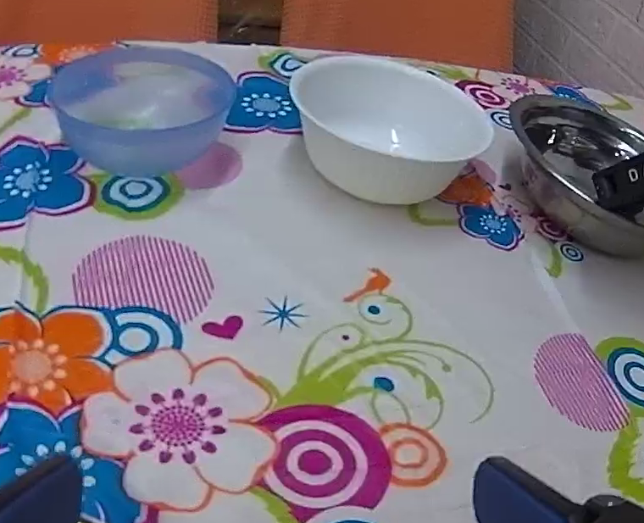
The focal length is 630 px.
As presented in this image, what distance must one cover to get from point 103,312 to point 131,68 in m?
0.16

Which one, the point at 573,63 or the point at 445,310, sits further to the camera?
the point at 573,63

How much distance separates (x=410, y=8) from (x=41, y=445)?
85.6 cm

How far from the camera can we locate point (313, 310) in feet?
0.92

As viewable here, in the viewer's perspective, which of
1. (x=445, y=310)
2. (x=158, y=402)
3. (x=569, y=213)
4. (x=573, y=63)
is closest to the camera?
(x=158, y=402)

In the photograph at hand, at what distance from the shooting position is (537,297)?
0.32 m

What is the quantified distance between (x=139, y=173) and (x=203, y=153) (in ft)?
0.12

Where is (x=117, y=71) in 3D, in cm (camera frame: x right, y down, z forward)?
(-11.7, -11.2, 34.2)

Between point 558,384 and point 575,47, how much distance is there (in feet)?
2.91

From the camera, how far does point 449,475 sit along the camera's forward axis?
228mm

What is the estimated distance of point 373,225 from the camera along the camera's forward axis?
1.093ft

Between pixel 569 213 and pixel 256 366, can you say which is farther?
pixel 569 213

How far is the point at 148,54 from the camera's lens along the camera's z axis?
350 mm

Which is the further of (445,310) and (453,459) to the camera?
(445,310)

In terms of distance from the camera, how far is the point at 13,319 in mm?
242

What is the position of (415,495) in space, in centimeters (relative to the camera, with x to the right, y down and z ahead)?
(3.5, 8.5, 22.0)

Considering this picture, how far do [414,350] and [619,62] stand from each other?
2.688ft

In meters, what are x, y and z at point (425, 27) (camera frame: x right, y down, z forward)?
(0.160, -0.358, 0.911)

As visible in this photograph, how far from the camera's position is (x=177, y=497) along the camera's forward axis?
201mm

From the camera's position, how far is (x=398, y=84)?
0.38 m

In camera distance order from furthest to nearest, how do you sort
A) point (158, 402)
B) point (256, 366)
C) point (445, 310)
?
point (445, 310), point (256, 366), point (158, 402)

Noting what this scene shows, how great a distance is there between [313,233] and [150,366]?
11.5cm

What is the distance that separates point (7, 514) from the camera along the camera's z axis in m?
0.10
